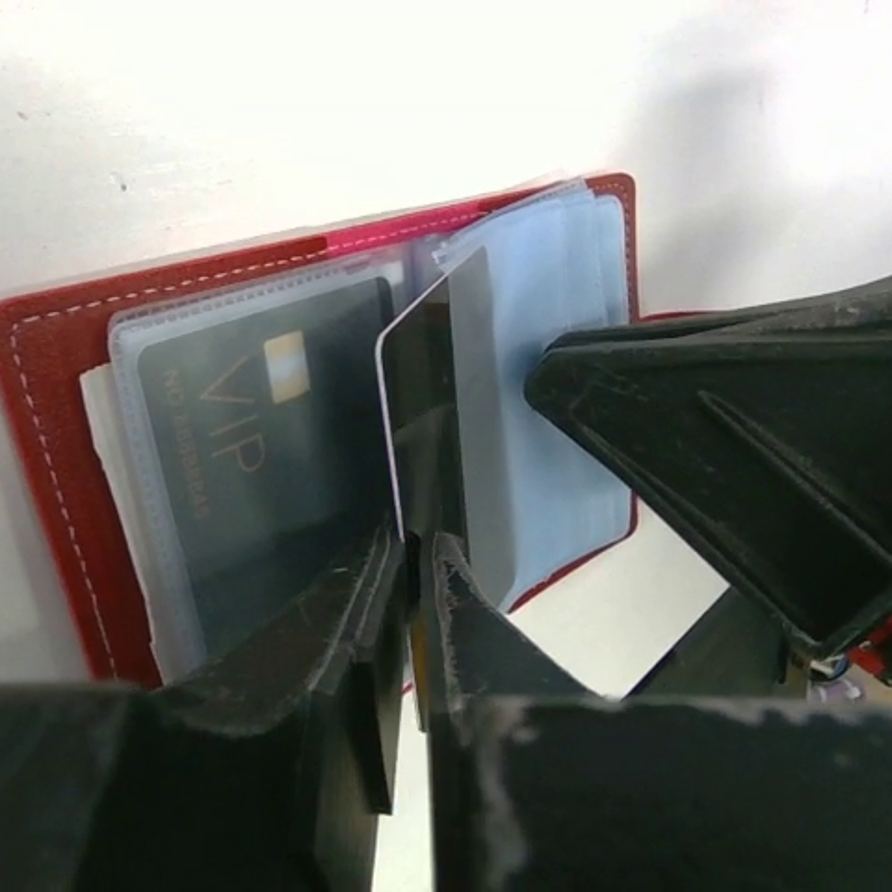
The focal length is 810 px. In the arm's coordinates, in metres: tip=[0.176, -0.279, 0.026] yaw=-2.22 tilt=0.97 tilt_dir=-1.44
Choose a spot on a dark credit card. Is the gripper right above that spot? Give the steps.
Dark credit card: at (422, 391)
Where the gripper would land: (410, 544)
Gap right in the picture: about 0.009 m
Gap up in the picture: about 0.027 m
Picture right, in the arm's axes = (cos(yaw), sin(yaw)) = (cos(-2.22), sin(-2.22)) = (-0.605, -0.797)
Picture up, in the arm's axes = (-sin(yaw), cos(yaw)) = (0.797, -0.605)
Move = gap right * picture right + gap up * picture up = 0.009 * (-0.605, -0.797) + 0.027 * (0.797, -0.605) = (0.016, -0.024) m
Goal = tip + move = (0.176, -0.279) + (0.016, -0.024) = (0.192, -0.303) m
Length of the move = sqrt(0.016^2 + (-0.024)^2) = 0.029 m
Lined up (within 0.02 m)? 0.029 >= 0.02, so no
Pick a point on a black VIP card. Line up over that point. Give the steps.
Black VIP card: at (259, 448)
Where the gripper would land: (410, 544)
Gap right in the picture: about -0.024 m
Gap up in the picture: about 0.020 m
Picture right, in the arm's axes = (cos(yaw), sin(yaw)) = (cos(-2.22), sin(-2.22)) = (-0.605, -0.797)
Picture up, in the arm's axes = (-sin(yaw), cos(yaw)) = (0.797, -0.605)
Move = gap right * picture right + gap up * picture up = -0.024 * (-0.605, -0.797) + 0.020 * (0.797, -0.605) = (0.030, 0.007) m
Goal = tip + move = (0.176, -0.279) + (0.030, 0.007) = (0.206, -0.272) m
Length of the move = sqrt(0.030^2 + 0.007^2) = 0.031 m
Lined up to begin with (within 0.02 m)? 0.031 >= 0.02, so no
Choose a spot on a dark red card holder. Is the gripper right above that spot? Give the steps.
Dark red card holder: at (38, 428)
Where the gripper would land: (410, 544)
Gap right in the picture: about -0.057 m
Gap up in the picture: about 0.029 m
Picture right, in the arm's axes = (cos(yaw), sin(yaw)) = (cos(-2.22), sin(-2.22)) = (-0.605, -0.797)
Picture up, in the arm's axes = (-sin(yaw), cos(yaw)) = (0.797, -0.605)
Move = gap right * picture right + gap up * picture up = -0.057 * (-0.605, -0.797) + 0.029 * (0.797, -0.605) = (0.058, 0.028) m
Goal = tip + move = (0.176, -0.279) + (0.058, 0.028) = (0.234, -0.251) m
Length of the move = sqrt(0.058^2 + 0.028^2) = 0.064 m
Lined up (within 0.02 m)? 0.064 >= 0.02, so no
